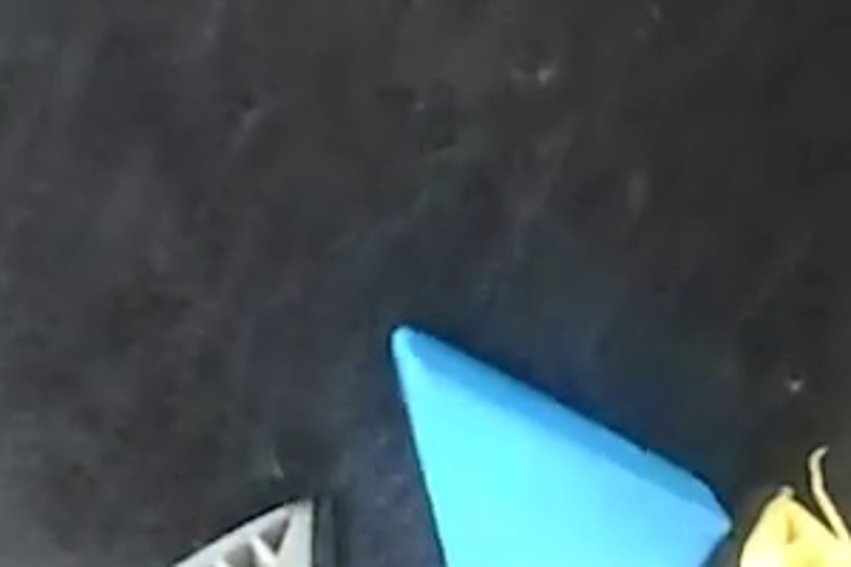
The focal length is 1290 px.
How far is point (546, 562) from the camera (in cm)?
12.5
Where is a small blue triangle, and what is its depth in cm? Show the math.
Position in the image: (574, 534)
Opposite edges: (447, 561), (711, 493)
Size in the image = √((711 - 447)² + (561 - 493)²) = 273 px
Real size ≈ 2.7 cm
Distance from the camera = focal length × real size / size in the image = 1290 × 2.7 / 273 = 12.8 cm
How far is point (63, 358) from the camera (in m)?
0.116
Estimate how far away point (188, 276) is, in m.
0.113
